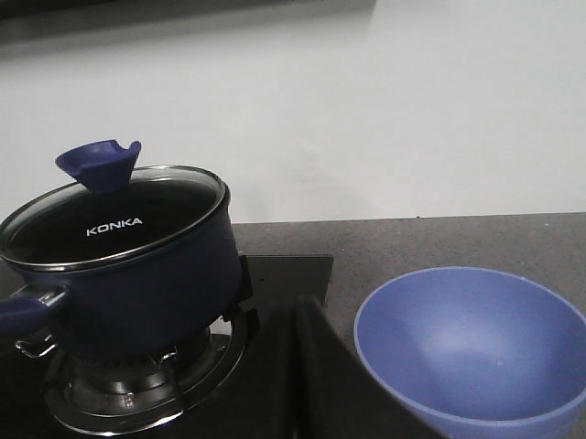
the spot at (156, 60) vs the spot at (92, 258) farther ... the spot at (156, 60)
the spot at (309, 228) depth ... 0.62m
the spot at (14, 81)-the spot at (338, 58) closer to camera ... the spot at (338, 58)
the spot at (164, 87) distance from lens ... 0.59m
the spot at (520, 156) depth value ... 0.56m
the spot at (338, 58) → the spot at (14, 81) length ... 0.45m
